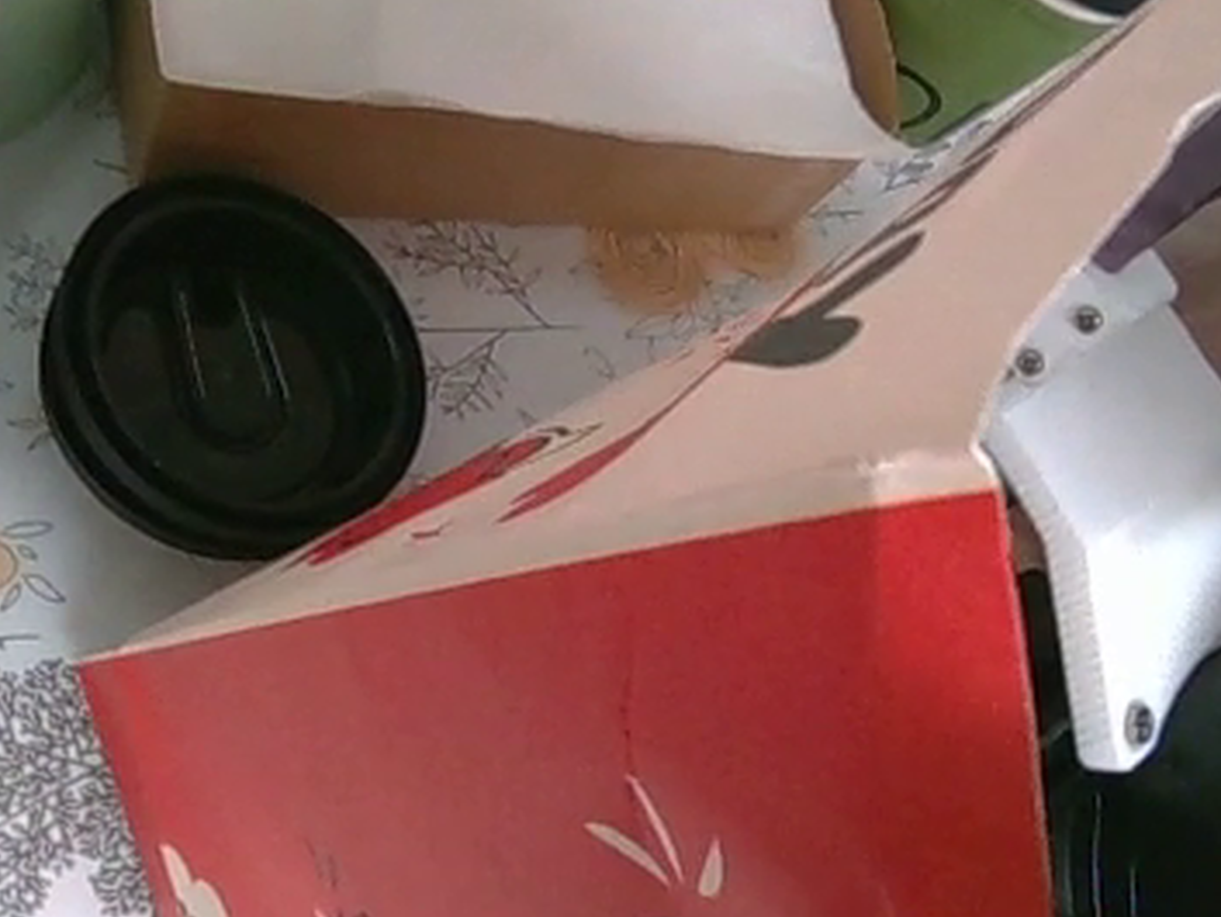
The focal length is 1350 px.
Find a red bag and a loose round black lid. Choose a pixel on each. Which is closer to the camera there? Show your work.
Red bag: pixel (638, 849), depth ~ 11.0 cm
Loose round black lid: pixel (233, 365), depth ~ 32.5 cm
Depths: 11.0 < 32.5
Answer: red bag
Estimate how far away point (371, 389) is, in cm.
33.1
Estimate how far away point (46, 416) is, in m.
0.299
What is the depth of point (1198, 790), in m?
0.176
